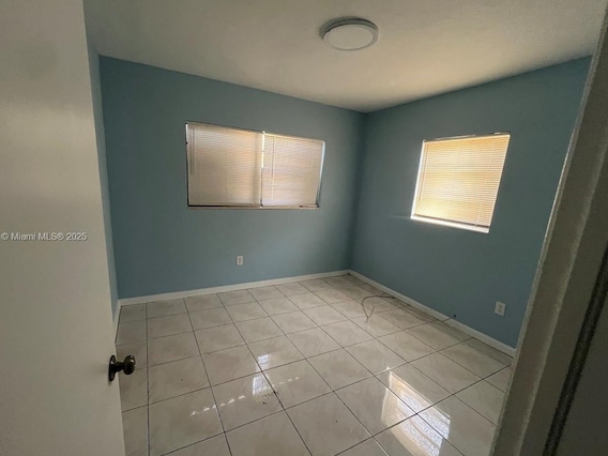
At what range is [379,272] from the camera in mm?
3556

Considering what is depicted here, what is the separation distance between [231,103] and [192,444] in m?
2.95

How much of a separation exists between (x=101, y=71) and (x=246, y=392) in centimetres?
294

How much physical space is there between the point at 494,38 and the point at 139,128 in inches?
116

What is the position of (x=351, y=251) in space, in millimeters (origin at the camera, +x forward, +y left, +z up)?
(4039, -750, -387)

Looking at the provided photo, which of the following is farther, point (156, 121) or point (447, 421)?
point (156, 121)

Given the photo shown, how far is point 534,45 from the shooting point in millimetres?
1805

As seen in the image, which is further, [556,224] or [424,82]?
[424,82]

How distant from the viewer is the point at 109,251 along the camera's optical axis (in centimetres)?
222

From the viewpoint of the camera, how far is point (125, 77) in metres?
2.29

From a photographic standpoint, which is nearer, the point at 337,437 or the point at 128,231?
the point at 337,437

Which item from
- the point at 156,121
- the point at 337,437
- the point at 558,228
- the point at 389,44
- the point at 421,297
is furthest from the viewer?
the point at 421,297

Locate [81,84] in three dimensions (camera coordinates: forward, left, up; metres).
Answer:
(0.58, 0.53, 0.34)

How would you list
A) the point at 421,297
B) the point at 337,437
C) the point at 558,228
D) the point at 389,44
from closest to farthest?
the point at 558,228
the point at 337,437
the point at 389,44
the point at 421,297

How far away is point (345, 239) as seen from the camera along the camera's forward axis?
12.9 ft

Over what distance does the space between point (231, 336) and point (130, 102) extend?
2.39 m

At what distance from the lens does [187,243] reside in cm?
280

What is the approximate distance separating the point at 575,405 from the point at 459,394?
1.92 meters

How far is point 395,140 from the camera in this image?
3.30m

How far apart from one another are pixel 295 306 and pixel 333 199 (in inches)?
65.3

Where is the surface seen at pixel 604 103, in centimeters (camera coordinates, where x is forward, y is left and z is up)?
(30, -34, 14)

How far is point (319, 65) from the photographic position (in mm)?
2267

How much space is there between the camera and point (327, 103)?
3317 millimetres
